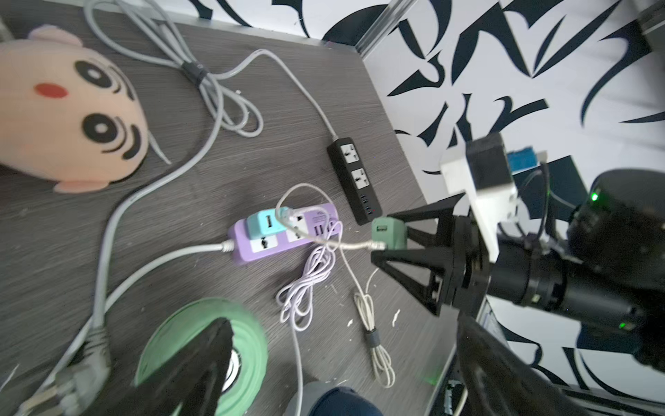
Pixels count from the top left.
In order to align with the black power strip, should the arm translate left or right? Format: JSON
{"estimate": "right"}
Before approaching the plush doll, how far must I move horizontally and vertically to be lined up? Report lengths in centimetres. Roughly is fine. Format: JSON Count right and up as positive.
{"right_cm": -20, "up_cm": 7}
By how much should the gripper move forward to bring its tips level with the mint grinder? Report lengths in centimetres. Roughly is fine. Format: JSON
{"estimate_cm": 5}
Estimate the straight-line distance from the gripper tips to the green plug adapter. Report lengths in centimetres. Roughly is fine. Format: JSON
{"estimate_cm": 15}
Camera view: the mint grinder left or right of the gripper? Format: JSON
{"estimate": "left"}
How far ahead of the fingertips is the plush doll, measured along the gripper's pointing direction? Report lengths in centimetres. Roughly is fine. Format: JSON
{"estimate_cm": 12}
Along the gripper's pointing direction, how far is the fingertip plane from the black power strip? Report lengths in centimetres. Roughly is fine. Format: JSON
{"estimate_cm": 35}
